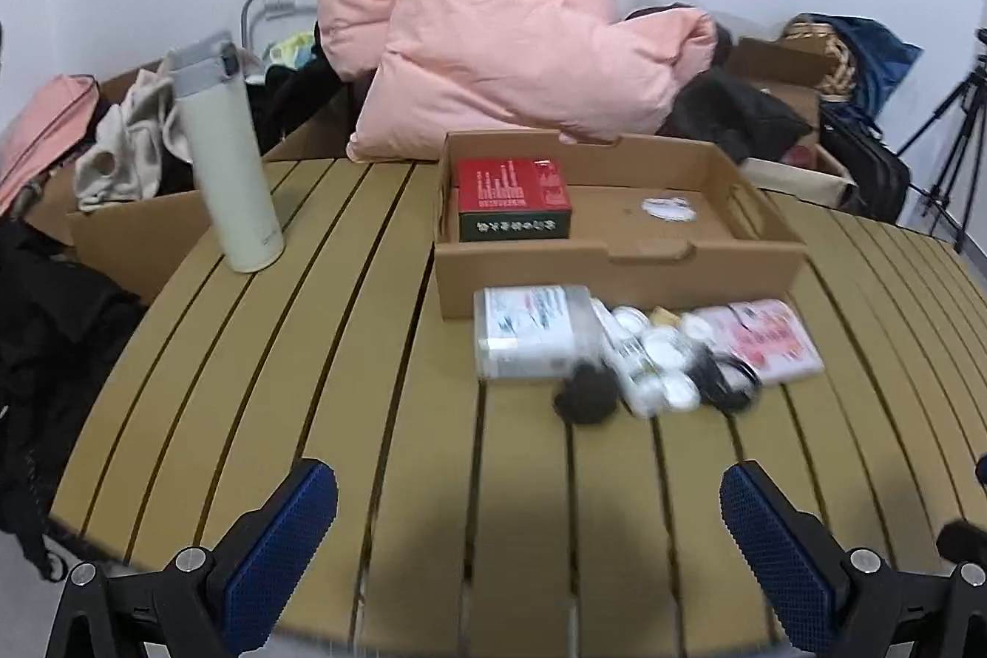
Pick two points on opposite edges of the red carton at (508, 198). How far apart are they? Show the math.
Real size ≈ 10.0 cm
Edges: (458, 200), (568, 197)
Size in pixels = sqrt((568 - 458)^2 + (200 - 197)^2) = 110 px
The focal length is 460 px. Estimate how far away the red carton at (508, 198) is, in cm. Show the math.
Distance = focal length * real size / size in pixels = 460 * 10.0 / 110 = 41.8 cm
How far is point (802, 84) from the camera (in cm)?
59.3
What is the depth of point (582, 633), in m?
0.198
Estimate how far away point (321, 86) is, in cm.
60.5
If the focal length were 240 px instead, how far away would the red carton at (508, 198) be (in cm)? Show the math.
Distance = focal length * real size / size in pixels = 240 * 10.0 / 110 = 21.8 cm
